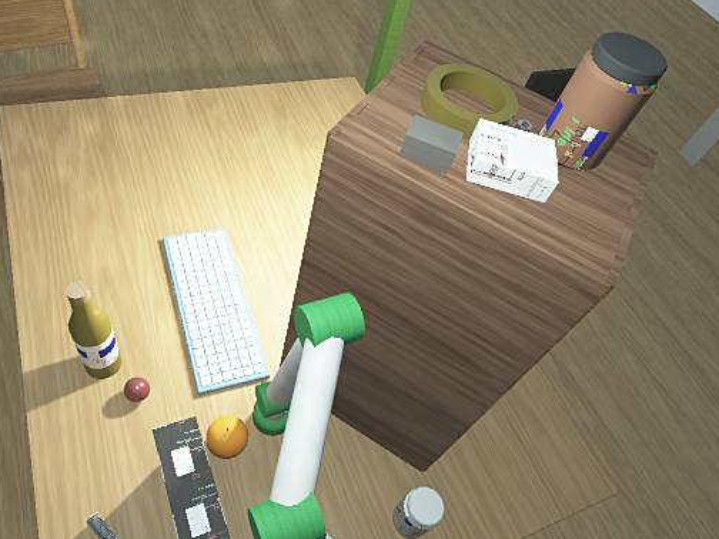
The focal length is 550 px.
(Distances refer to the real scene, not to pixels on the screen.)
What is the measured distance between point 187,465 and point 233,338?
0.31 meters

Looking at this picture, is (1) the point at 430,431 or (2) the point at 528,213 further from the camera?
(1) the point at 430,431

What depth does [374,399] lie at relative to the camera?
0.86 metres

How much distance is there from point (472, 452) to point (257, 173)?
782 millimetres

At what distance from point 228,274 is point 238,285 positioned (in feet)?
0.11

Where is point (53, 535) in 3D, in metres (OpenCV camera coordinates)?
(-0.447, 0.389, 0.769)

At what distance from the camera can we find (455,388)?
73.0cm

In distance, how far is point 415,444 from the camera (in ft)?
2.92

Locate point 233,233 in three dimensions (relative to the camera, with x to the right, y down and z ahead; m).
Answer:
(-0.274, -0.079, 1.174)

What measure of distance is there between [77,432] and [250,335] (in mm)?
327

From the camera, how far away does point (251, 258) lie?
114.3cm

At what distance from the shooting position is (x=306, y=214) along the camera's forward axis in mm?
1251

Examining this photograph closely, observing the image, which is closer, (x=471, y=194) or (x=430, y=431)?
(x=471, y=194)

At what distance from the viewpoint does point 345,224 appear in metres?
0.62

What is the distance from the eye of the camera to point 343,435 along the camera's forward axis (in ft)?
3.13

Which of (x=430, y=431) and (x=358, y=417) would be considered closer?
(x=430, y=431)

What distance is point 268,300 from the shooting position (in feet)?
3.58
